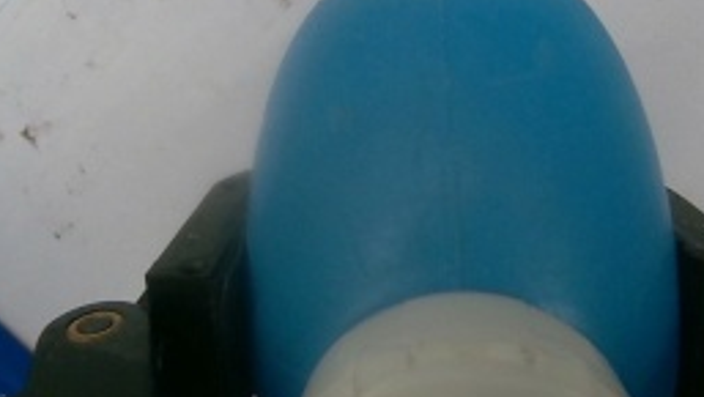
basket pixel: Basket not found.
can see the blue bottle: True.
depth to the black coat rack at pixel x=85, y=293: Not in the image.
